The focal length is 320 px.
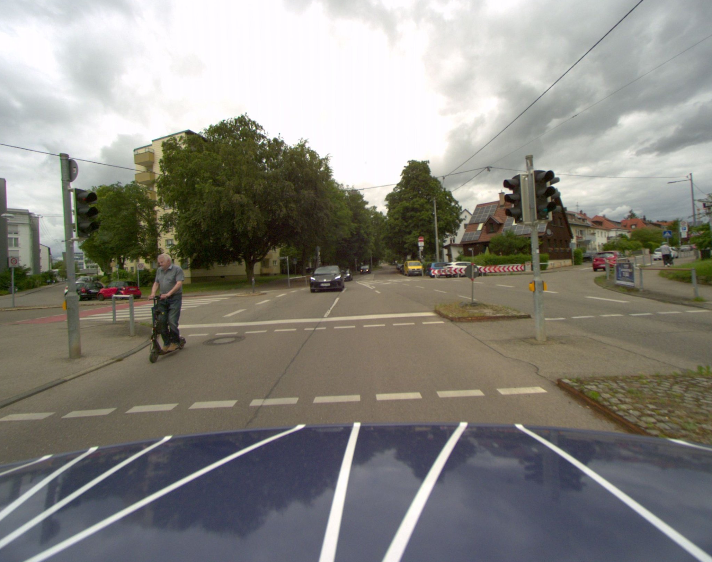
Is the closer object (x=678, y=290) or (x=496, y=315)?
(x=496, y=315)

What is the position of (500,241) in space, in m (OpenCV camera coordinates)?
(15.82, -4.33, 34.31)

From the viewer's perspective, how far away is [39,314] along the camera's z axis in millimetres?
15997

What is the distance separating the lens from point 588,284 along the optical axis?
54.2 ft

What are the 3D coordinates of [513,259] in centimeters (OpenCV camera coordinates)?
(1685, -239, 3366)

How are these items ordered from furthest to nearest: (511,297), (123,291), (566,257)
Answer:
(566,257) > (123,291) > (511,297)

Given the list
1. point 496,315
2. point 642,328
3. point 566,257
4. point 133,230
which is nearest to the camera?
point 642,328

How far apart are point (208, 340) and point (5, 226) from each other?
7005cm

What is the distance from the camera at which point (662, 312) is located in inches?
346

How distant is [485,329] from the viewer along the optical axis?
25.1 feet

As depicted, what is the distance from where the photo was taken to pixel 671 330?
6.86 m

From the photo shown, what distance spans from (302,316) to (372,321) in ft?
7.74

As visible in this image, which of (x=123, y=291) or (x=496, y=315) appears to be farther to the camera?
(x=123, y=291)

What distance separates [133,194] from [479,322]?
40386 mm

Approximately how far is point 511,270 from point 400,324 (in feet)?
82.5

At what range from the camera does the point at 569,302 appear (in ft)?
37.0

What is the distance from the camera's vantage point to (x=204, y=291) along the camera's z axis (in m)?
30.1

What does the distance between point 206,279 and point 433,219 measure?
34072 millimetres

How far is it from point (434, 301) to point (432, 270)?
19.8m

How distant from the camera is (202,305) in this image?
15164 mm

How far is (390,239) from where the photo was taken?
5135 centimetres

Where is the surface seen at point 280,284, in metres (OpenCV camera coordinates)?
(-8.41, 0.34, 35.30)
